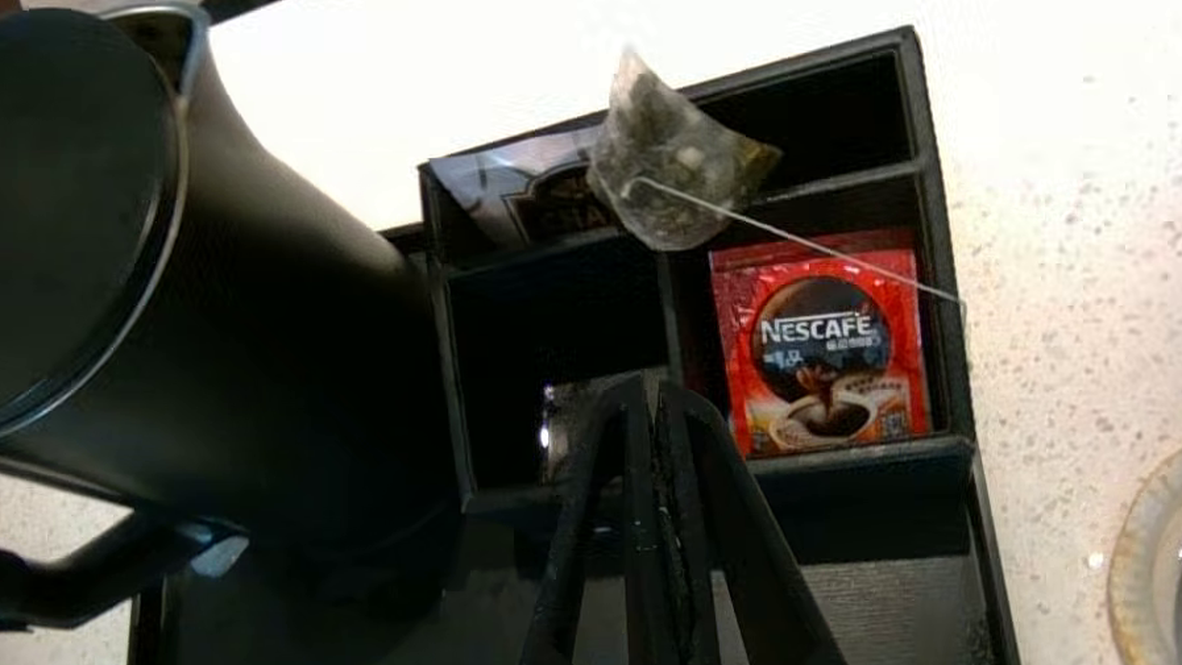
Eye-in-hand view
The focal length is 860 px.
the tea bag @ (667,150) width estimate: 46 mm
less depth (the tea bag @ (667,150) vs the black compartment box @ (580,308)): The tea bag
